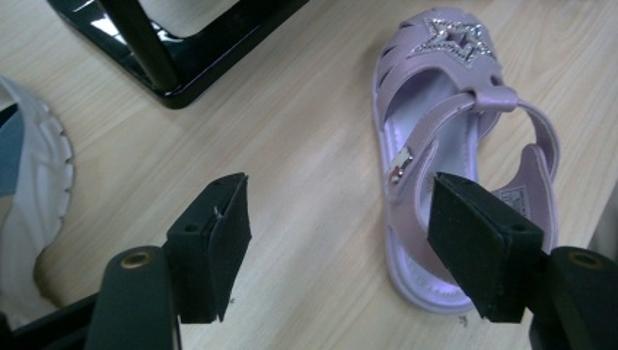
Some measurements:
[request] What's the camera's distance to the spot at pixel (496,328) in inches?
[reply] 6.3 inches
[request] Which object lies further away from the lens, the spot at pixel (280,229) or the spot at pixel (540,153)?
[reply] the spot at pixel (280,229)
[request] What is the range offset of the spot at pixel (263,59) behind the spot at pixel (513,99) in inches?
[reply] 4.0 inches
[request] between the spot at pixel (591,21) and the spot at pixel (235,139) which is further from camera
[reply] the spot at pixel (591,21)
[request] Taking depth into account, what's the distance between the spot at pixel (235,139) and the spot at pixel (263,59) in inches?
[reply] 2.5 inches
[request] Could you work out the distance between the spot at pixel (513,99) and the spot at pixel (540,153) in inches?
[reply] 1.2 inches
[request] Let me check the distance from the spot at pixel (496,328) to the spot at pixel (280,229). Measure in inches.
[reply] 4.8 inches
